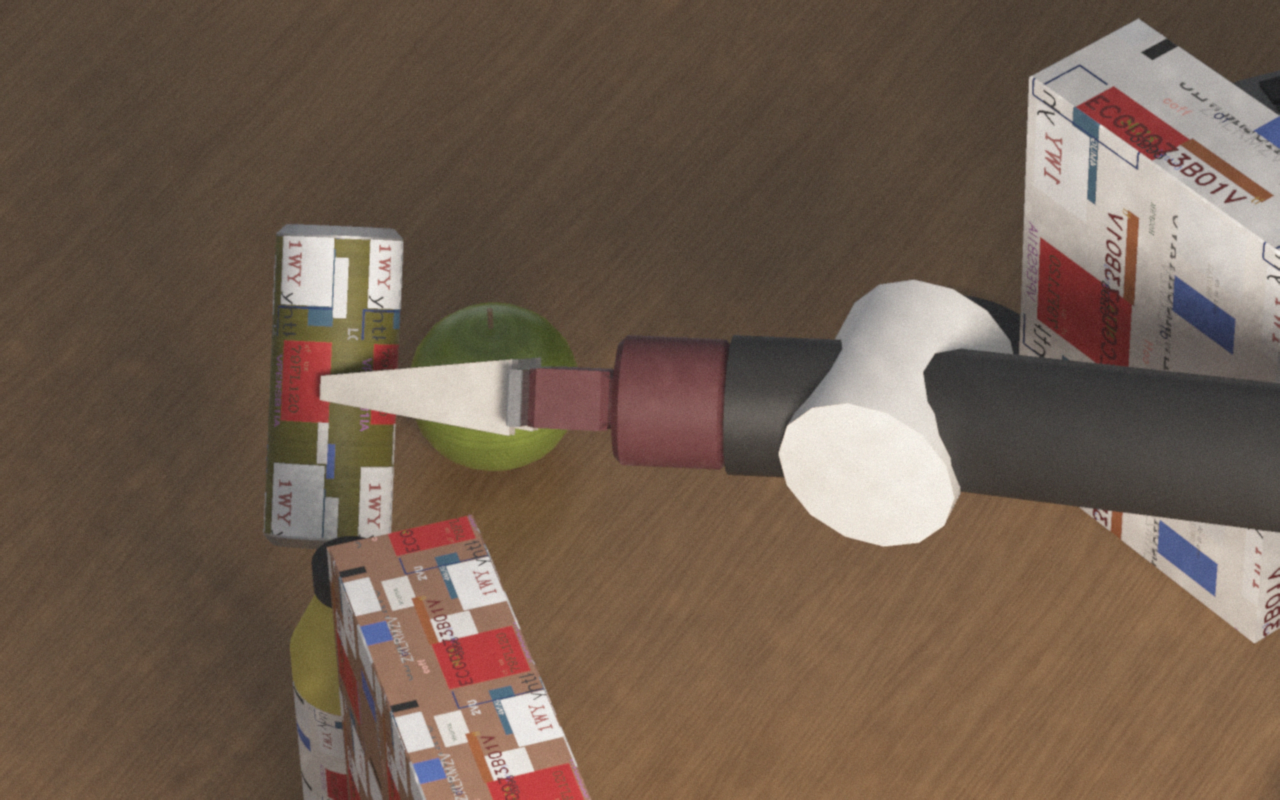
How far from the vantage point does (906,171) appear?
245.9cm

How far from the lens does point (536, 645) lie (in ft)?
7.30

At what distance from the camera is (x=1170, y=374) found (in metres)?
2.04

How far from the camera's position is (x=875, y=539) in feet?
6.96

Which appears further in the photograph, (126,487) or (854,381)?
(126,487)

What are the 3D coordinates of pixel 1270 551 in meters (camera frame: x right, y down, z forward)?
(0.267, 0.064, 2.183)

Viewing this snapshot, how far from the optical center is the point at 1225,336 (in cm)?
212.9

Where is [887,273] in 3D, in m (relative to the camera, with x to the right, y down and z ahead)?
(0.116, -0.059, 2.403)

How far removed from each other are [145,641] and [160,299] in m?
0.23

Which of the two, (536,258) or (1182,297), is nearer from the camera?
(1182,297)

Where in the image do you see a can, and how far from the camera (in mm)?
[312, 342], 2127 mm

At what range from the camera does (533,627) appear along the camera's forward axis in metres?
2.23

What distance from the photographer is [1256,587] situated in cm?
219.4

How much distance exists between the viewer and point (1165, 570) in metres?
2.25

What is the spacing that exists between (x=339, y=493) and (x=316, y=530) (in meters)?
0.02

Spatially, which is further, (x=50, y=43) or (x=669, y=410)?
(x=50, y=43)

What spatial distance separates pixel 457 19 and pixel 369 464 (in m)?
0.47

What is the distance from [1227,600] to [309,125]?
0.54 metres
